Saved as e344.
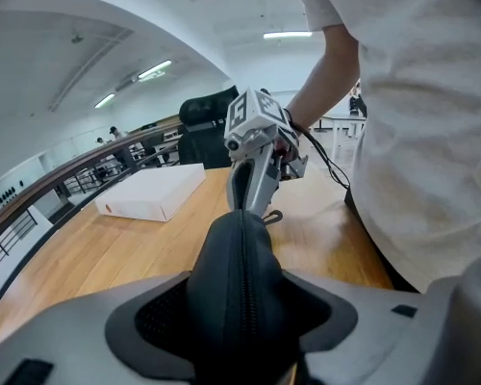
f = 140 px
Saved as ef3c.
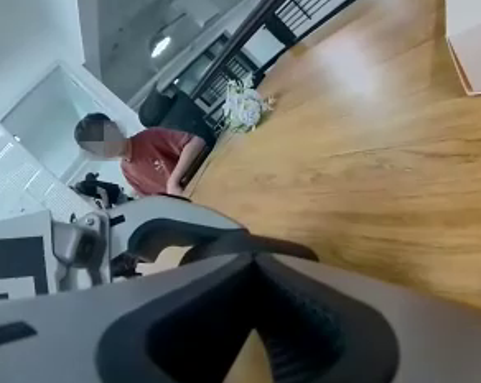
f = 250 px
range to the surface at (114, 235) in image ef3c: 7 inches
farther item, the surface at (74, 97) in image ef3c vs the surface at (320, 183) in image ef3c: the surface at (74, 97) in image ef3c
